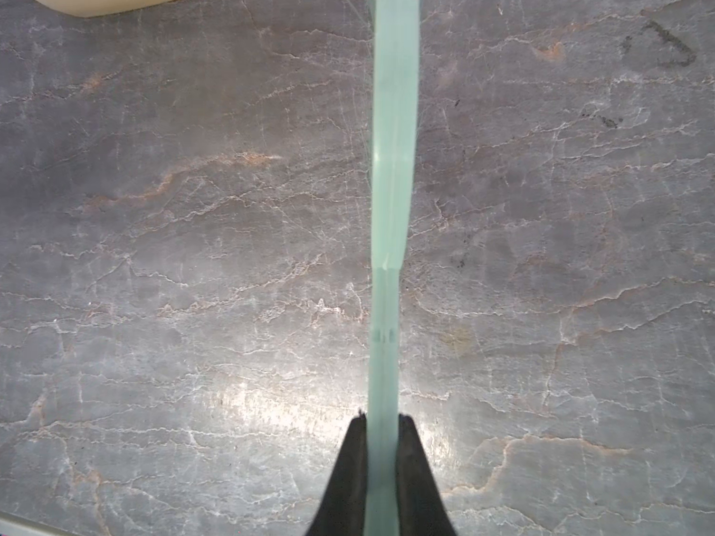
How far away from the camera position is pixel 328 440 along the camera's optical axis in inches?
9.53

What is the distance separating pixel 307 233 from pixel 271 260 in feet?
0.115

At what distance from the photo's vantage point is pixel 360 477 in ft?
0.236

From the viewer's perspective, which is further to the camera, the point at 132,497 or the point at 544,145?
the point at 132,497

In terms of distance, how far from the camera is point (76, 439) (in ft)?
0.916

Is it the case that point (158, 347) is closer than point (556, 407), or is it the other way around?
point (556, 407)

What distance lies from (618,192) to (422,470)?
0.789 ft

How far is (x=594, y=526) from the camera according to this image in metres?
0.209

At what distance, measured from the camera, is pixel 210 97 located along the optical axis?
27.1 cm

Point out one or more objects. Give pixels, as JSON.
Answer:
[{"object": "matching green brush", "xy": [394, 126]}]

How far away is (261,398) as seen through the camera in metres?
0.253

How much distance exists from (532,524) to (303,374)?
18.3 centimetres

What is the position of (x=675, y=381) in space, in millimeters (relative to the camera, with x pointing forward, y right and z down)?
(203, 213, 71)

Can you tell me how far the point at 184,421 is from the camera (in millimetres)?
263

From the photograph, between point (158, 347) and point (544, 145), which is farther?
point (158, 347)

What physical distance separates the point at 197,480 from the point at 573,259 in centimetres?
31.8

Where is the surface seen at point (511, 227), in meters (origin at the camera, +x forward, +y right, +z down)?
(0.224, 0.113, -0.028)

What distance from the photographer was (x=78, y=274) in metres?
0.286
